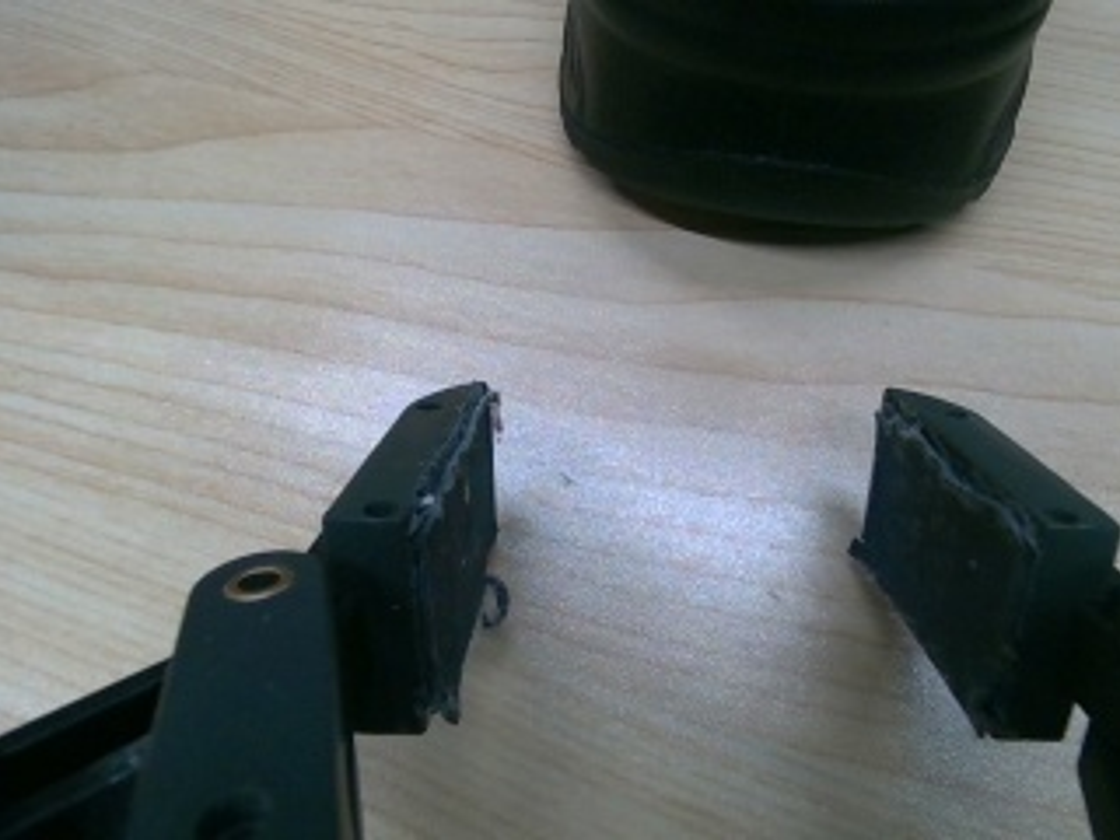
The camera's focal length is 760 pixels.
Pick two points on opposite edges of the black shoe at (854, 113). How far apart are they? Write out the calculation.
Real size ~ 7.9 cm
Edges: (561, 113), (1016, 113)
Size in the image = 1016 - 561 = 455 px
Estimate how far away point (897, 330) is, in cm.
12.8
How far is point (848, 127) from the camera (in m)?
0.117
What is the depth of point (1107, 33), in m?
0.169
